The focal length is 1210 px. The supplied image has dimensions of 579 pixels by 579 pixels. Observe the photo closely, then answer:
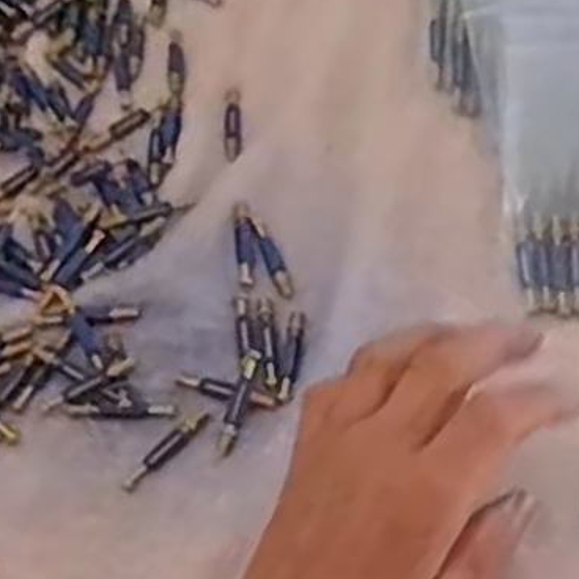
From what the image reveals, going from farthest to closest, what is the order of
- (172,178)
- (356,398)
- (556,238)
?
1. (172,178)
2. (556,238)
3. (356,398)

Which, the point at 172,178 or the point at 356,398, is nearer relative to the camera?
the point at 356,398

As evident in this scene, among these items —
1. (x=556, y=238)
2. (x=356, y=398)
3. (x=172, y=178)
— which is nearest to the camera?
(x=356, y=398)

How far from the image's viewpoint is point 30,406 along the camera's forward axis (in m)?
0.465

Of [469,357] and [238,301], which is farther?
[238,301]

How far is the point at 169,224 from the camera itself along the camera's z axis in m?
0.502

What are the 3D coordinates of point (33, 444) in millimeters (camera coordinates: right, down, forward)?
(-94, 58, 457)

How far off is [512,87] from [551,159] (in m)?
0.034

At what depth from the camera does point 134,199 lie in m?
0.512

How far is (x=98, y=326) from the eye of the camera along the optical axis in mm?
479

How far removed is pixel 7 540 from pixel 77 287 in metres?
0.104

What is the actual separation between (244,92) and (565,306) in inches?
6.97

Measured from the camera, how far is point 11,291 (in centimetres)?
49.2

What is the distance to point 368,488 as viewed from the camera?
35.3 centimetres

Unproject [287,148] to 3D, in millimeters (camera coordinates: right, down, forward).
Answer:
(-1, -60, 519)

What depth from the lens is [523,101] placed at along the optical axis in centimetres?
47.4

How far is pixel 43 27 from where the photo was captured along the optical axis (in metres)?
0.577

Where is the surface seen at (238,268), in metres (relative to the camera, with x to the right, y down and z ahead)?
(-0.020, -0.008, 0.486)

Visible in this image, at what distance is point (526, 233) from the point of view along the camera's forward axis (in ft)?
1.525

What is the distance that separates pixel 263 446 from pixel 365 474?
3.54 inches

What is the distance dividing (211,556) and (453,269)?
0.146 metres

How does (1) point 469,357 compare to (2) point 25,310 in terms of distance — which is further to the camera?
(2) point 25,310

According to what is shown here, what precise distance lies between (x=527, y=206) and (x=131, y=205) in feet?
0.538
